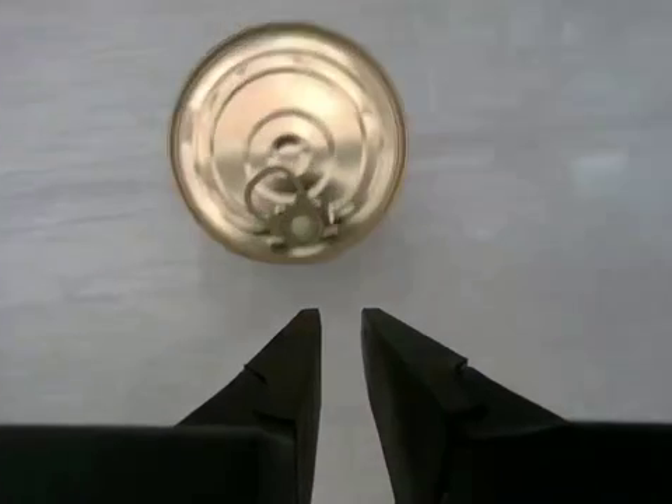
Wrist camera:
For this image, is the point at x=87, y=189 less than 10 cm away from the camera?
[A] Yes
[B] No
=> [B] No
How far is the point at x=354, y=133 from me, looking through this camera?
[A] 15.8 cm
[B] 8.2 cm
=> [A] 15.8 cm
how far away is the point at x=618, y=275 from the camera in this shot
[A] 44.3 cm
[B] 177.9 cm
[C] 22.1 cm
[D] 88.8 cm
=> [C] 22.1 cm
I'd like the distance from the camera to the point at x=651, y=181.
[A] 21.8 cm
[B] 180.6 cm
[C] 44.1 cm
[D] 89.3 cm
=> [A] 21.8 cm
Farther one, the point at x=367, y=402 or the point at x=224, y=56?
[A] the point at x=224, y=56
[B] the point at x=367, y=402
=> [B] the point at x=367, y=402
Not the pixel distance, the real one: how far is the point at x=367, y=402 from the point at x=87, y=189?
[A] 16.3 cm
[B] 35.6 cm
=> [A] 16.3 cm
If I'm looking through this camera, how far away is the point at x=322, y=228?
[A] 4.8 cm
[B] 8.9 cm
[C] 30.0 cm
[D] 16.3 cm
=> [D] 16.3 cm
